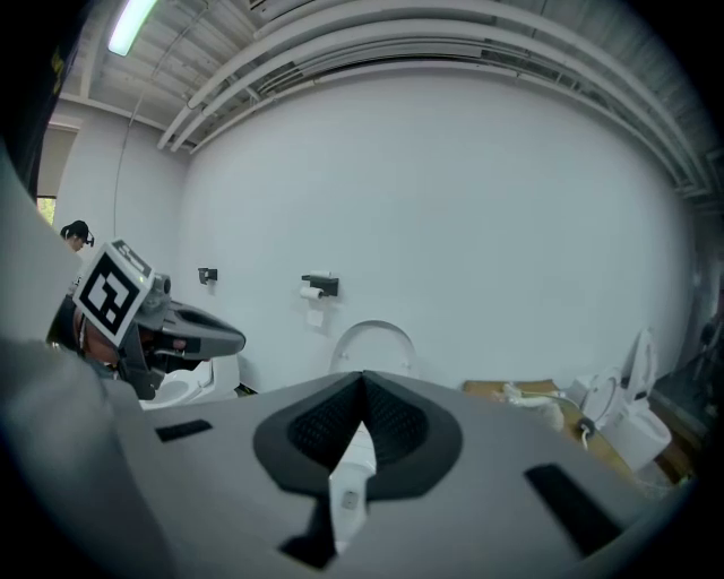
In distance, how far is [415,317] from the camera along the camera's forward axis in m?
0.77

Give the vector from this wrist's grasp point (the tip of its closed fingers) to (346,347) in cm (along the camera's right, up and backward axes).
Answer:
(-5.5, -19.8, -56.3)

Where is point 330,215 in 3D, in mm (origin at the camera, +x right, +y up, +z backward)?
(-160, 365, -834)

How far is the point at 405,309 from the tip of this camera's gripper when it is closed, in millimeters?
705

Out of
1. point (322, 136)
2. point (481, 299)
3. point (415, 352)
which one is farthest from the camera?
point (322, 136)

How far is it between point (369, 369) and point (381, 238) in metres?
0.58

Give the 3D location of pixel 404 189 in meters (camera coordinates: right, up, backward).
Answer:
(0.199, 0.454, -0.724)

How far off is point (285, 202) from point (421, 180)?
0.76 m

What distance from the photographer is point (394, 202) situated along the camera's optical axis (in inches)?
29.29

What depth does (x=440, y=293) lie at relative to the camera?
728mm

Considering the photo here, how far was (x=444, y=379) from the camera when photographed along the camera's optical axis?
75.0cm

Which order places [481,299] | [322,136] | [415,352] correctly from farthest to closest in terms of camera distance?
[322,136] → [481,299] → [415,352]

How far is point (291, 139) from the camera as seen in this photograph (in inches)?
33.69

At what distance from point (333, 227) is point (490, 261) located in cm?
76.7

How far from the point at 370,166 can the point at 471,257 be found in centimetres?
65.0

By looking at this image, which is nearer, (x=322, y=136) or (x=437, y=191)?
(x=437, y=191)

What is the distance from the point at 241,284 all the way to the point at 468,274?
4.526 feet

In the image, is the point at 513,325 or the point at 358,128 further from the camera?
the point at 358,128

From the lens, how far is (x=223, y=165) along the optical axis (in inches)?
41.58

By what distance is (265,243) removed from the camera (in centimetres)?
96.6

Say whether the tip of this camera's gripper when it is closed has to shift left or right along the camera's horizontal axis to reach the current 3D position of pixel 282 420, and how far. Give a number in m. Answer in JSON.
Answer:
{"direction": "left", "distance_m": 0.023}

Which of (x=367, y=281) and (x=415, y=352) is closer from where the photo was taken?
(x=415, y=352)

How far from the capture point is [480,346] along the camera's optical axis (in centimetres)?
69.2

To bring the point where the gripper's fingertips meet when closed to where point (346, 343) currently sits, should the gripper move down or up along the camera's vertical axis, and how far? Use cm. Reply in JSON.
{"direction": "down", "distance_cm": 17.8}

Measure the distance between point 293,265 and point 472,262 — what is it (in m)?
0.91

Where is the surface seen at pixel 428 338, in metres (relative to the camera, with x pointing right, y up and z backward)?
(0.314, -0.249, -0.758)

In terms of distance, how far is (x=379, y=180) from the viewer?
750mm
